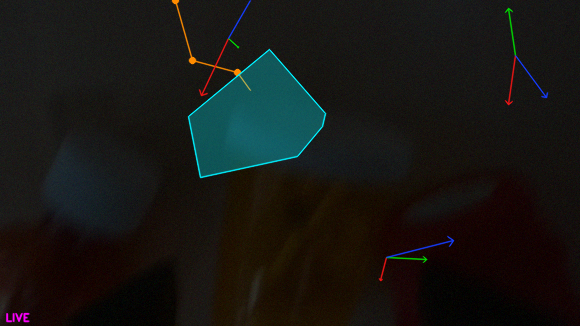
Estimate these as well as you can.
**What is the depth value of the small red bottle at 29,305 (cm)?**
I'd say 12.1 centimeters.

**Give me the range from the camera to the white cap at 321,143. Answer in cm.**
Maybe 10.4 centimeters.

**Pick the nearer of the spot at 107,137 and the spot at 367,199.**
The spot at 367,199.

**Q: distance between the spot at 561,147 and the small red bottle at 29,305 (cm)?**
Around 15.3 centimeters, point to point.

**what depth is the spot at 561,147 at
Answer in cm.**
13.4 centimeters, roughly.

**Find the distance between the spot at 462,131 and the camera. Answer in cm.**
The depth is 13.6 centimeters.

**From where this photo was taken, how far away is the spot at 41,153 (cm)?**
15.1 centimeters.

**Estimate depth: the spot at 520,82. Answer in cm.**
13.2 centimeters from the camera.

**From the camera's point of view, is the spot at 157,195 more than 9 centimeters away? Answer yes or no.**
Yes.

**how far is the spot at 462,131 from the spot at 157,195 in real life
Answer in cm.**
Just about 9.4 centimeters.

